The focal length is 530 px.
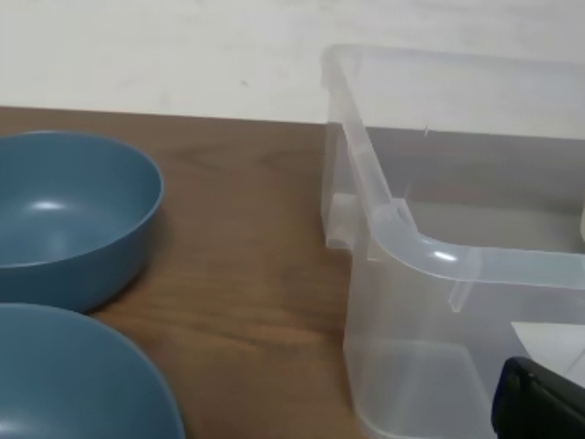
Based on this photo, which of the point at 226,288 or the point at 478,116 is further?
the point at 478,116

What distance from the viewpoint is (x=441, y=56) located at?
1.382ft

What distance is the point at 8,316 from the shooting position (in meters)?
0.245

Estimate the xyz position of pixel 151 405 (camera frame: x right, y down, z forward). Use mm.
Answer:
(-62, 81, 227)

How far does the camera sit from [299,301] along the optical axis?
1.177 feet

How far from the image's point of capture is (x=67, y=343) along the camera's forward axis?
248mm

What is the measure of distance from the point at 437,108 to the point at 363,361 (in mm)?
253

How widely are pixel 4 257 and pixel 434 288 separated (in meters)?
0.293

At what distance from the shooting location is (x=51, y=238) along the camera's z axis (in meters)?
0.375

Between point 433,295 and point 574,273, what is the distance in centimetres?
4.9

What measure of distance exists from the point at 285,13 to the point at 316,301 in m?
0.322

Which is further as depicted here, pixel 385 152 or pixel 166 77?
pixel 166 77

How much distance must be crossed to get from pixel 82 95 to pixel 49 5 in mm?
99

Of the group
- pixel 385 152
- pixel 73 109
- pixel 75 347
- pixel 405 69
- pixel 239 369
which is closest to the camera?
pixel 75 347

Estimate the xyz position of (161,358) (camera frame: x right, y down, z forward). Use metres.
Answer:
(-0.076, 0.081, 0.302)

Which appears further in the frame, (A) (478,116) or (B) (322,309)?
(A) (478,116)

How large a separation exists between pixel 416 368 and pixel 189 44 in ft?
1.409

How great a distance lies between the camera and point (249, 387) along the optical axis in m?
0.294

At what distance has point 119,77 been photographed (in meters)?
0.559

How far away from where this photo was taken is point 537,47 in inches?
23.09

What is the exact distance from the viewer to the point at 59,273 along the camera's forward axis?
10.87 inches

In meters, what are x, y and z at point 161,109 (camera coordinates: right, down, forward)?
(-0.149, -0.125, 0.584)

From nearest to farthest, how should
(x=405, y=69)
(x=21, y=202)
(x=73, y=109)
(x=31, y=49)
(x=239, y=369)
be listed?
1. (x=239, y=369)
2. (x=21, y=202)
3. (x=405, y=69)
4. (x=31, y=49)
5. (x=73, y=109)
